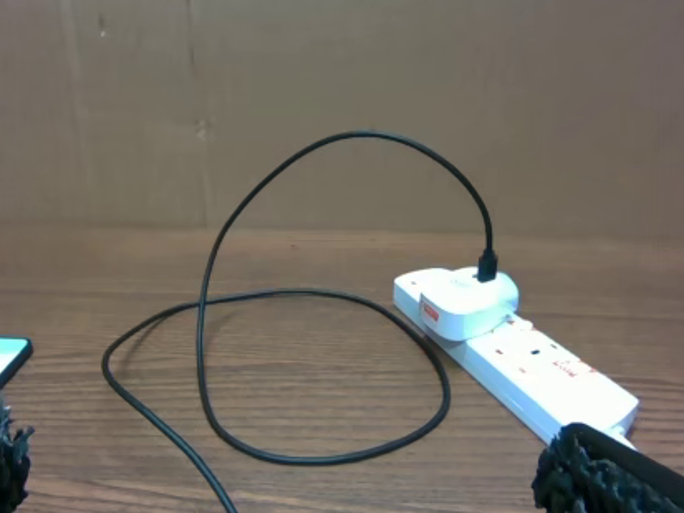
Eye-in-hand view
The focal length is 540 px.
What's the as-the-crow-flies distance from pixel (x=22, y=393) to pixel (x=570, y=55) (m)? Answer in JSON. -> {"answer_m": 0.573}
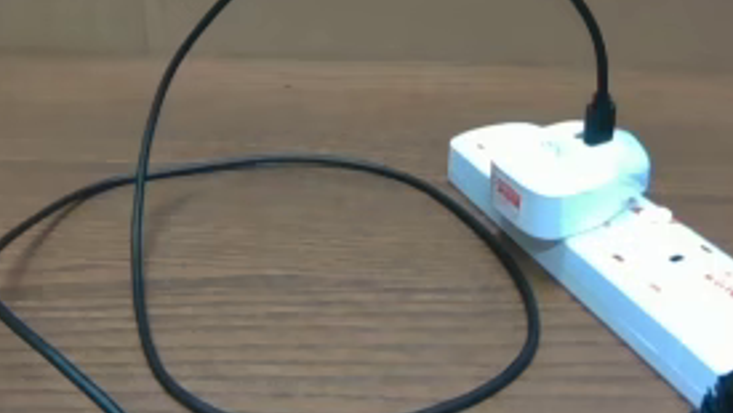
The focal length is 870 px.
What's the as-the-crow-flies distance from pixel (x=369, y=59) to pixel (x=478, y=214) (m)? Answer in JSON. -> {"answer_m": 0.206}
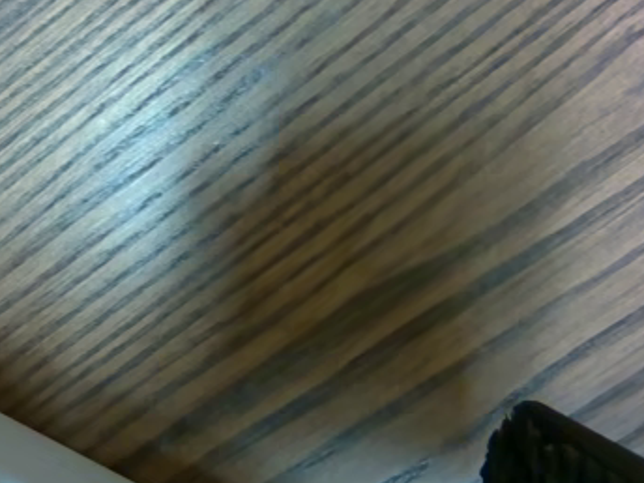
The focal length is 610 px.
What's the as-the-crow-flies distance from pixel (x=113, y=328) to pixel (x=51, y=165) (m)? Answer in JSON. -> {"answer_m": 0.032}
